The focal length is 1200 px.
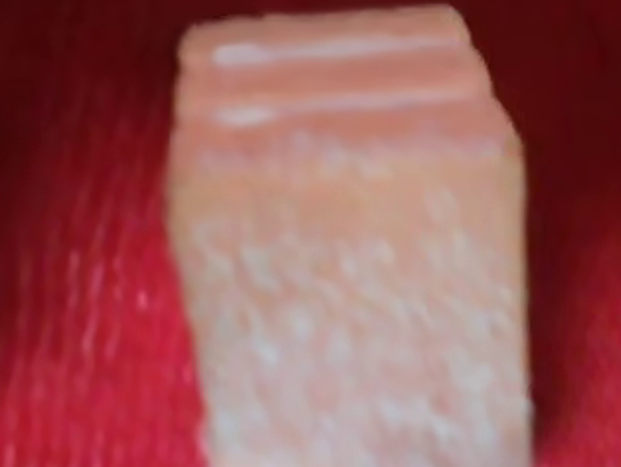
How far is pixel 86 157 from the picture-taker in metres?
0.13

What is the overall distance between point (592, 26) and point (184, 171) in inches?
1.96

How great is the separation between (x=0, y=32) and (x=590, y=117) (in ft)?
0.20

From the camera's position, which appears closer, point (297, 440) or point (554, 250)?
point (297, 440)

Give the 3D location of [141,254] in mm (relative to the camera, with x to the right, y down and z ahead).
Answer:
(-19, 2, 133)

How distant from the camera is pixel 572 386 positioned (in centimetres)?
14.4

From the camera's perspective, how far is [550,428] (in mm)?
147

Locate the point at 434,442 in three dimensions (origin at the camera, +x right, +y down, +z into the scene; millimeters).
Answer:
(11, 18, 105)

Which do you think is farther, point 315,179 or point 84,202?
point 84,202

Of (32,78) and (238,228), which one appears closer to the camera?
(238,228)

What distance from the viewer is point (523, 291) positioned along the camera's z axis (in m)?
0.10

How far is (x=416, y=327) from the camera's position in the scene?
0.10 metres

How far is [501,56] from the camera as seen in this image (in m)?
0.12

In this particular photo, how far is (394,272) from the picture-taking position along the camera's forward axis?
9.7 centimetres

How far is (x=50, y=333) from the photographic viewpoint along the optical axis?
0.450 feet

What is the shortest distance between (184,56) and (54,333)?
39 millimetres

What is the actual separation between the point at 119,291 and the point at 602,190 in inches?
2.14

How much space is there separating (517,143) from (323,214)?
0.02 meters

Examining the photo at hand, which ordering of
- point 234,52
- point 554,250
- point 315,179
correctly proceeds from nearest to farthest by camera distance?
point 315,179 < point 234,52 < point 554,250

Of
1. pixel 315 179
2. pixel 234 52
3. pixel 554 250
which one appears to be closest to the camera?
pixel 315 179

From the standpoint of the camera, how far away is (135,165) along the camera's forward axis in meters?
0.13

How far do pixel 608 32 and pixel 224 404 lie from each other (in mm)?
55

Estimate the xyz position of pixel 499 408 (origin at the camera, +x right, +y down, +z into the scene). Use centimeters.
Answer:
(1.6, 1.5, 10.4)
